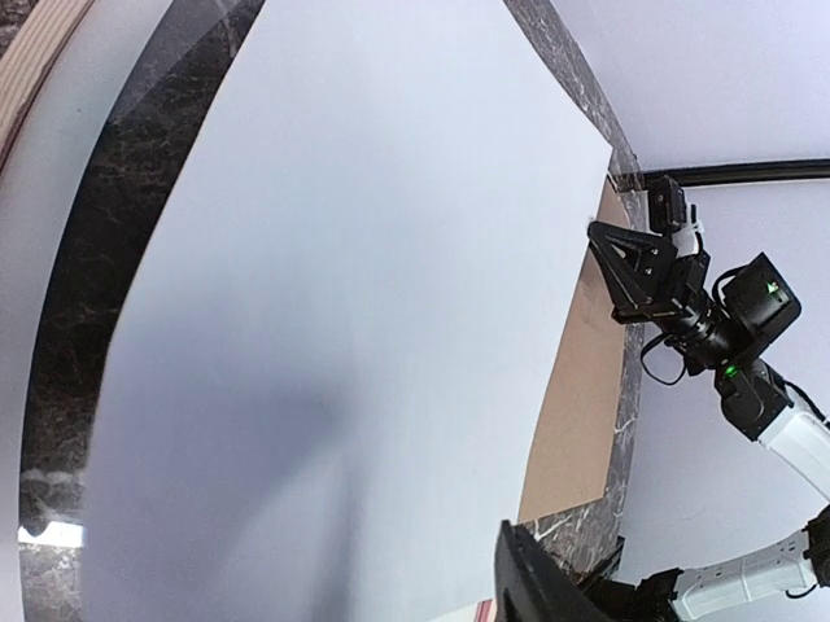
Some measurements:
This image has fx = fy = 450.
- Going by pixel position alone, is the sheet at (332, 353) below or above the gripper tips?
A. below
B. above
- B
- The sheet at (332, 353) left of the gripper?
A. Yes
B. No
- A
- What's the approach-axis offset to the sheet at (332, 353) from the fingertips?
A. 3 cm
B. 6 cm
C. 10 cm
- C
